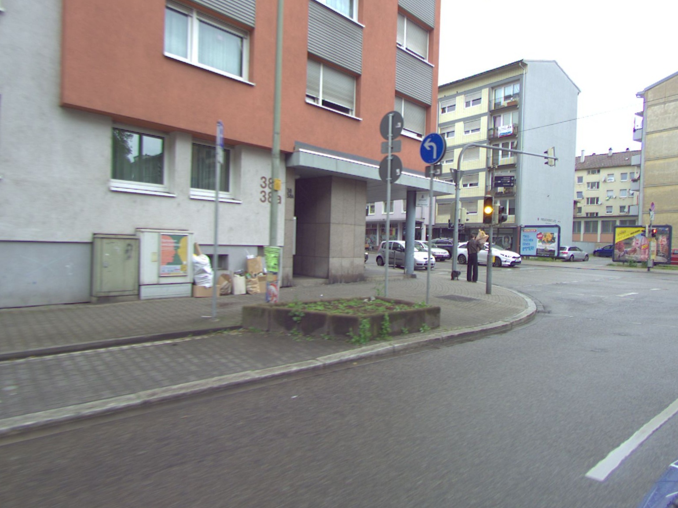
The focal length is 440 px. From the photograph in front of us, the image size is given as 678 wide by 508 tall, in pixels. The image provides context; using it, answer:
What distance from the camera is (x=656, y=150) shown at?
47.3 meters

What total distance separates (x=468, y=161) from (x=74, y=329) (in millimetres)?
44998

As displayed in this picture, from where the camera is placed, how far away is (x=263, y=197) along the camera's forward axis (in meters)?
11.3

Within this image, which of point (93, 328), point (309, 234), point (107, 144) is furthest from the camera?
point (309, 234)

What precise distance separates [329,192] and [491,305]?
558 centimetres

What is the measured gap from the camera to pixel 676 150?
4571 centimetres

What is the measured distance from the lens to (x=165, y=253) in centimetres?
925

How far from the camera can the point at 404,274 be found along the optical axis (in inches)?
628

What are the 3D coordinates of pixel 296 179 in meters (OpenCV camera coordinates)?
(-1.41, -2.38, 14.29)

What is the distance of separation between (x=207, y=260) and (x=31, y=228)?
11.9ft

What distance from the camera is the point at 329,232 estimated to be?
13233 mm

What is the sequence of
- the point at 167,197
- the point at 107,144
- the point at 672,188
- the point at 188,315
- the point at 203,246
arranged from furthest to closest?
the point at 672,188 > the point at 203,246 > the point at 167,197 > the point at 107,144 > the point at 188,315

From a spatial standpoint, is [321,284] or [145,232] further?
[321,284]

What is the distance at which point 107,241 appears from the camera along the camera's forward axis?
846 cm

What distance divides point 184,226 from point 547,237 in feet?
122

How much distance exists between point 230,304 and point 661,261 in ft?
117

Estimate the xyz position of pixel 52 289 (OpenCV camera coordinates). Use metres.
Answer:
(-5.35, 0.64, 8.10)

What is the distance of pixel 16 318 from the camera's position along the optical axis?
672 cm

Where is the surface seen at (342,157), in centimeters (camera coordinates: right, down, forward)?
(8, -266, 1249)

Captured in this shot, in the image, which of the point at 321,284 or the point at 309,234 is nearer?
the point at 321,284

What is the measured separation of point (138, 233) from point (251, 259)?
2.78 m

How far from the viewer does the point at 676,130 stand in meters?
45.8

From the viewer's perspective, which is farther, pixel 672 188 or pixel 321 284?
pixel 672 188
